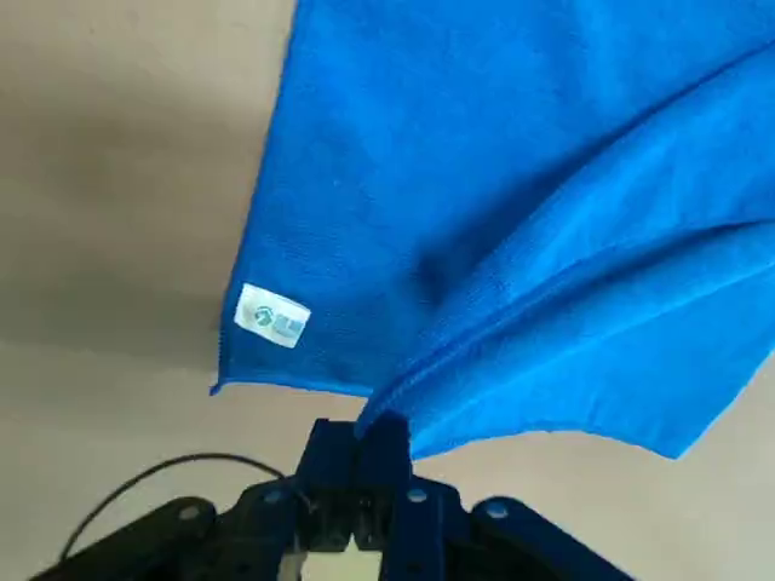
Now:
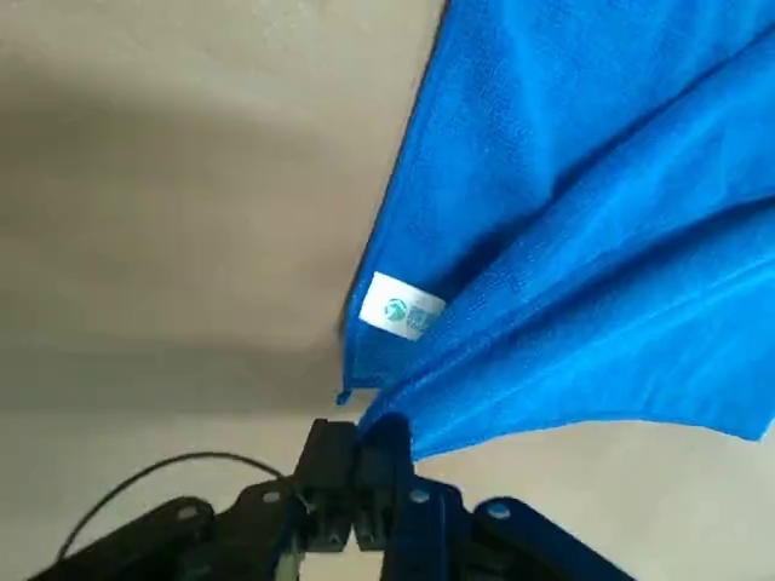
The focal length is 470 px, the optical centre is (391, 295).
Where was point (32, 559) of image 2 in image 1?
out of view
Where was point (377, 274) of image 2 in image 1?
[245, 284]
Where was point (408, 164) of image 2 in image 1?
[264, 192]
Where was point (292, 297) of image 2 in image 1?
[170, 300]
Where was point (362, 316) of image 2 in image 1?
[236, 320]
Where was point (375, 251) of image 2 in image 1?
[244, 263]
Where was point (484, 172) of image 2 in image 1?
[337, 201]
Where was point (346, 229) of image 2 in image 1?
[214, 245]
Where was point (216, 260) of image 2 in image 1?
[99, 267]
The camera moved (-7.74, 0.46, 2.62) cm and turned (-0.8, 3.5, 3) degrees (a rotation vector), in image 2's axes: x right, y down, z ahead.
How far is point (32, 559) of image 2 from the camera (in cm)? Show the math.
Same point in image 1: out of view, so can't triangulate
Estimated depth ≈ 20.1 cm
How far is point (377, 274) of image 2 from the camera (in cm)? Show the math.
Same point in image 1: (245, 284)
Lens distortion: small
Without the rotation = (245, 284) rotated by (0.8, -3.5, -3) degrees = (212, 286)
Disparity in x = 212 − 377 = -165 px
Pixels from centre = 212 − 391 = -179 px
Depth = (focal length × move right − pixels from centre × move ahead) / disparity = (470 × (-7.74) − (-179) × 2.62) / (-165) = (-3637.8 − (-468.98)) / (-165) = -3168.82 / (-165) = 19.2 cm
